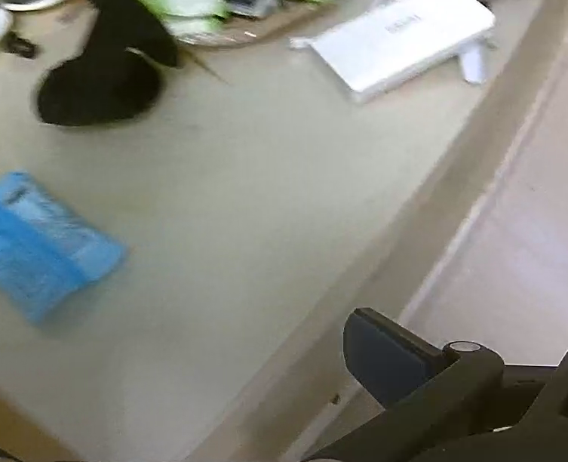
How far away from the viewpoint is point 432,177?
1.373 ft

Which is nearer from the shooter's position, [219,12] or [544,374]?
[544,374]

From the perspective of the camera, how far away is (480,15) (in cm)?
45.5

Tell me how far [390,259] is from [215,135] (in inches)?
6.55

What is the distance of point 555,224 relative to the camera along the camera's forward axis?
0.923 meters

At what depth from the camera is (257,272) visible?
14.52 inches

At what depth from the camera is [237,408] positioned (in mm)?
318

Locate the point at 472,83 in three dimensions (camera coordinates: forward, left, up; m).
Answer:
(0.468, -0.170, 0.124)

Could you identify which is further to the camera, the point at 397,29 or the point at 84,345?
the point at 397,29

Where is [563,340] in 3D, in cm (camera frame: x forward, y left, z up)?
(81.1, -45.0, -17.7)

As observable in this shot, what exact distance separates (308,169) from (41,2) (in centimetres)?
37.8

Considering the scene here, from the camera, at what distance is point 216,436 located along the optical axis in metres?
0.310

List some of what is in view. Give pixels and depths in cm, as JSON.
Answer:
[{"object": "black earmuffs", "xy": [106, 75], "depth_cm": 37.6}]

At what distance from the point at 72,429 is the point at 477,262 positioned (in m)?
0.733

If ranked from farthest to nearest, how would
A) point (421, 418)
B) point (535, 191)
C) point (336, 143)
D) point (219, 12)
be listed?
point (535, 191), point (219, 12), point (336, 143), point (421, 418)

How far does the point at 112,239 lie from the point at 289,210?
0.408ft

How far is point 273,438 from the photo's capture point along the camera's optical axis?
0.345 m

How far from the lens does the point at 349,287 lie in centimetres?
36.4
